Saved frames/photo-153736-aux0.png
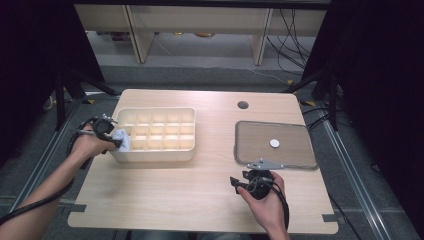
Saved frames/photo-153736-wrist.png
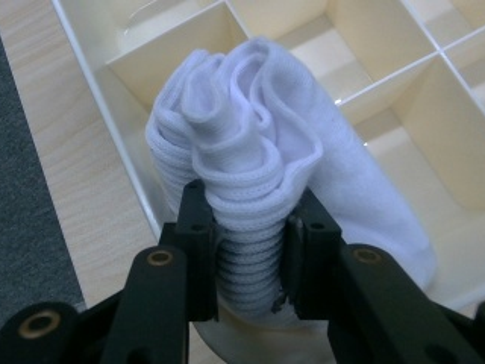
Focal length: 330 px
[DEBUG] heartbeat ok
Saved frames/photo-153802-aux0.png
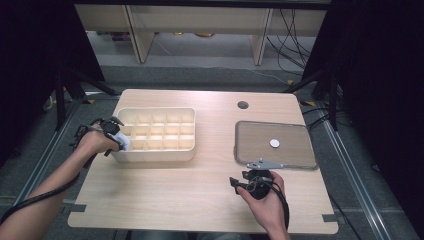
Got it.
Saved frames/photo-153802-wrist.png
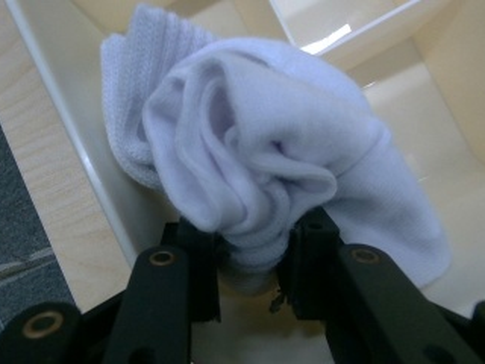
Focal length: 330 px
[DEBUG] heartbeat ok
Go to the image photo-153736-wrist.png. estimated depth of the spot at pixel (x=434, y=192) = 0.17 m
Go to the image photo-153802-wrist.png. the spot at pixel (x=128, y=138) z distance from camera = 0.08 m
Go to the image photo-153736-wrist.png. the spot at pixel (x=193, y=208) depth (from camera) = 0.08 m
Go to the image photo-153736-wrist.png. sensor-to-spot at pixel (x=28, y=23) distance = 0.20 m
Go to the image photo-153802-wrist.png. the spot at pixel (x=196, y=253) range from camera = 0.07 m
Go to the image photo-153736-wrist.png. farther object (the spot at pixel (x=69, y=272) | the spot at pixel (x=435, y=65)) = the spot at pixel (x=69, y=272)
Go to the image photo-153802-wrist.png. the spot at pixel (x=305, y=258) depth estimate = 0.08 m
